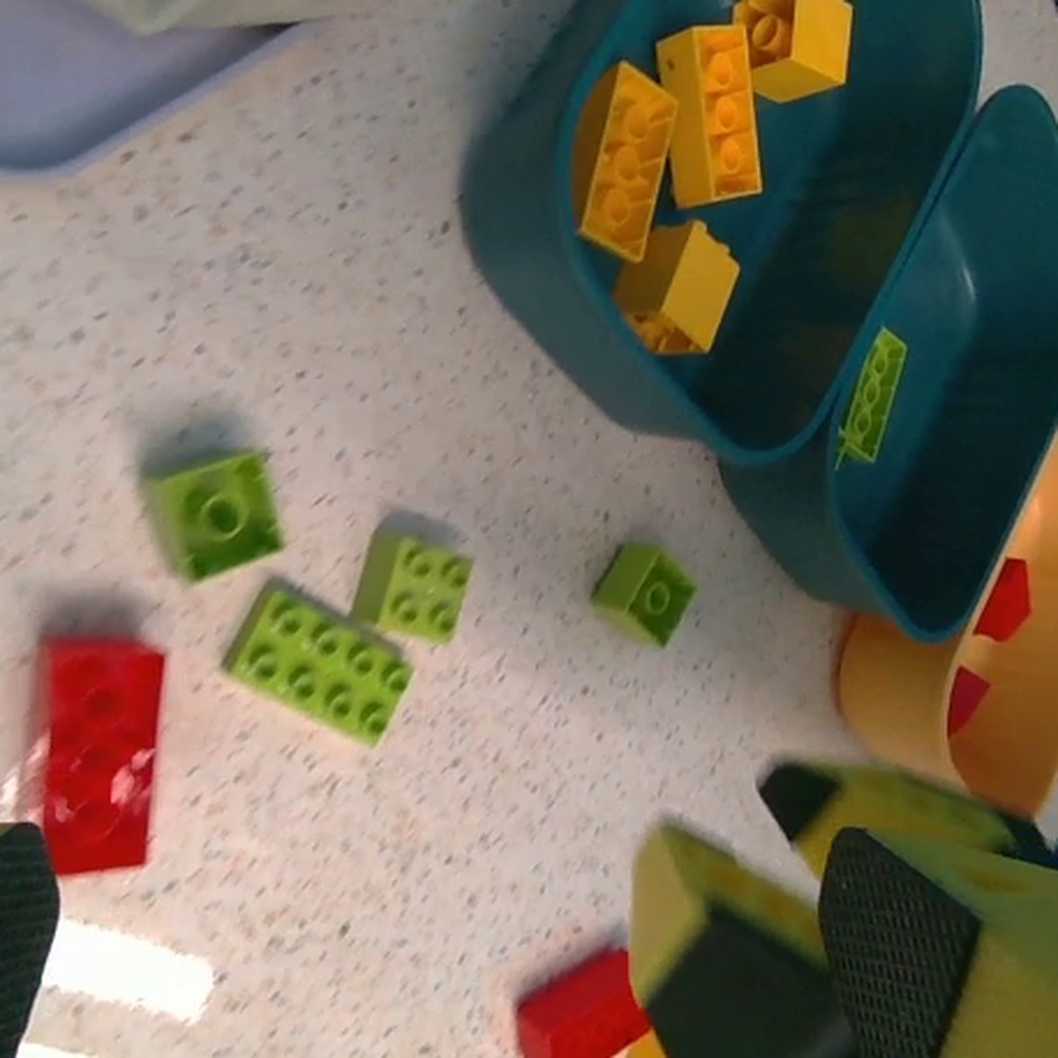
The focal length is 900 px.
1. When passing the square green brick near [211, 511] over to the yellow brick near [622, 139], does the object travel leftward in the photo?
no
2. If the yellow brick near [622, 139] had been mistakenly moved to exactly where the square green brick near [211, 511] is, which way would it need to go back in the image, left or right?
right
